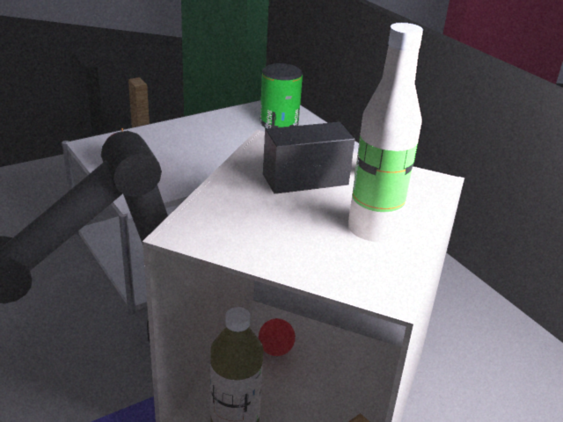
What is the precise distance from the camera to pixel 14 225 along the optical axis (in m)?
1.273

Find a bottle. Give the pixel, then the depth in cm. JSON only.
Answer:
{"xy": [236, 371], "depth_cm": 81.3}

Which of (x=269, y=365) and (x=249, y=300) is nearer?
(x=269, y=365)

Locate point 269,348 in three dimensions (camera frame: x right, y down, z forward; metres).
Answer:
(-0.018, 0.205, 0.986)

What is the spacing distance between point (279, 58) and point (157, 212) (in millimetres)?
857

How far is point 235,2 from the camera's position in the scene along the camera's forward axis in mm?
2399

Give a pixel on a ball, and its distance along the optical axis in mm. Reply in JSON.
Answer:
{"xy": [277, 337], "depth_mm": 981}

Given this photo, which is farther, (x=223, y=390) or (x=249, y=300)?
(x=249, y=300)

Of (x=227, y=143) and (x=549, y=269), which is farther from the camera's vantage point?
(x=227, y=143)

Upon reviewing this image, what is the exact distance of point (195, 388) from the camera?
3.128 ft

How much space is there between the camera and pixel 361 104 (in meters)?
1.395

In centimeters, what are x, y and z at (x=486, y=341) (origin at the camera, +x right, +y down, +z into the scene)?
(33.6, 21.3, 108.0)

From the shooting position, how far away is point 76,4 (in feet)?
13.771

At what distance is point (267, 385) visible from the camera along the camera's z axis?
965 mm

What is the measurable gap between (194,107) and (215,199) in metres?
2.245

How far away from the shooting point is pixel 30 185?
4.585 ft

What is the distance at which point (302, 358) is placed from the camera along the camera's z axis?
3.328ft

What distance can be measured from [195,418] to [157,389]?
0.349ft

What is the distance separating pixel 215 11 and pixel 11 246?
1.901 metres
